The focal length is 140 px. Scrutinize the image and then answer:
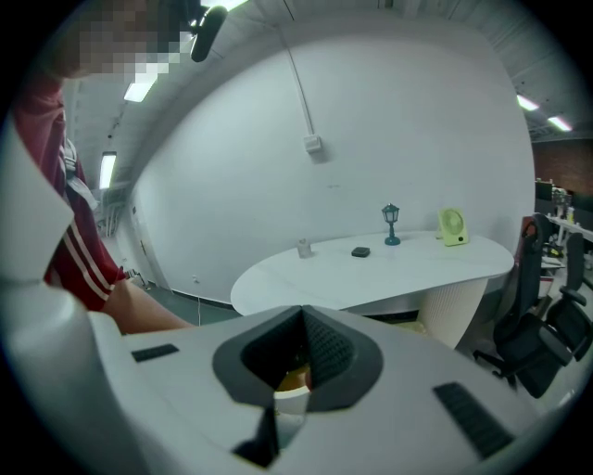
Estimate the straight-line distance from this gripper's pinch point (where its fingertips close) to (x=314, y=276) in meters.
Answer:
0.451

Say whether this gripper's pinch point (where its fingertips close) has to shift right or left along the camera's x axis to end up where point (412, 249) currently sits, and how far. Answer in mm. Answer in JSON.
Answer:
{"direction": "right", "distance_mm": 521}

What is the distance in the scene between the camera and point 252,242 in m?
1.089

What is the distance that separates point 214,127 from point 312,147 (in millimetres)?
903

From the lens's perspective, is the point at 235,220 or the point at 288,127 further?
the point at 235,220

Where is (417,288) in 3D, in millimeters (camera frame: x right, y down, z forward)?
(346, 154, 325)

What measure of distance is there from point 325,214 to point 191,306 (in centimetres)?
253.2

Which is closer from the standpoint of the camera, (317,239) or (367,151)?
(367,151)

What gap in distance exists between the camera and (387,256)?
54.2 centimetres

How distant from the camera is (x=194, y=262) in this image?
1.446 m

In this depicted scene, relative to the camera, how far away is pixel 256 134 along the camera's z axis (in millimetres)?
829

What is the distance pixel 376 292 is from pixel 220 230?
125.6cm

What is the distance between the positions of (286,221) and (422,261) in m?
0.793

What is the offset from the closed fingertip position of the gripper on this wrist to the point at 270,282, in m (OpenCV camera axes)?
(-0.116, 0.139, 0.454)

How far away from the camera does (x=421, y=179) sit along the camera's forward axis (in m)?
0.637

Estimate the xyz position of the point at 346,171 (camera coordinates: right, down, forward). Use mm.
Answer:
(273, -385, 757)

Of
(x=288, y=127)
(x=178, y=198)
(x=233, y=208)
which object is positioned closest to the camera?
(x=288, y=127)

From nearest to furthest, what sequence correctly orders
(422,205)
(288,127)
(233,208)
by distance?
1. (422,205)
2. (288,127)
3. (233,208)

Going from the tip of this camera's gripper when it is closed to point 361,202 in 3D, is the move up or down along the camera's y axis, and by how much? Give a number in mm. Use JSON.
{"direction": "up", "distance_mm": 256}

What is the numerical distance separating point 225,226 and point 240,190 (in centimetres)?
35.8

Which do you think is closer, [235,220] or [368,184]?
[368,184]

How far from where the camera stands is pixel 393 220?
58.9cm

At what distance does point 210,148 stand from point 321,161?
95.3 cm

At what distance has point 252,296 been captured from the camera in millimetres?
487

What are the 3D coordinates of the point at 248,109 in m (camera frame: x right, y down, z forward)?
(-0.372, -0.926, 0.781)

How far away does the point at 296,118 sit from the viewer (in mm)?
728

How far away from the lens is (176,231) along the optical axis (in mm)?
1420
